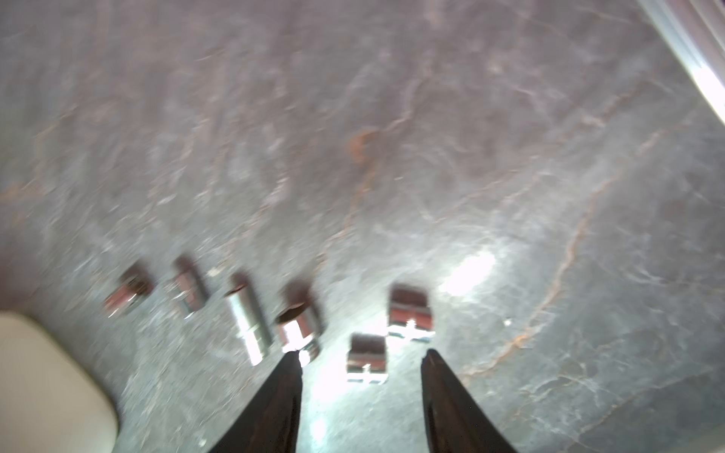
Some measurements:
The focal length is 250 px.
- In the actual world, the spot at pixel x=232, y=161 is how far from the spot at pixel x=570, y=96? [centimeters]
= 19.5
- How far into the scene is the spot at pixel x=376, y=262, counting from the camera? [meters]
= 0.161
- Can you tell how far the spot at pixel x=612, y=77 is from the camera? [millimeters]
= 129
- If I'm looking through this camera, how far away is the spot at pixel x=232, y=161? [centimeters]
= 16.1
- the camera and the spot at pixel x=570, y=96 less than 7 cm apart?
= No.
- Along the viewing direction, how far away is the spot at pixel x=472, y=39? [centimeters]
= 13.3
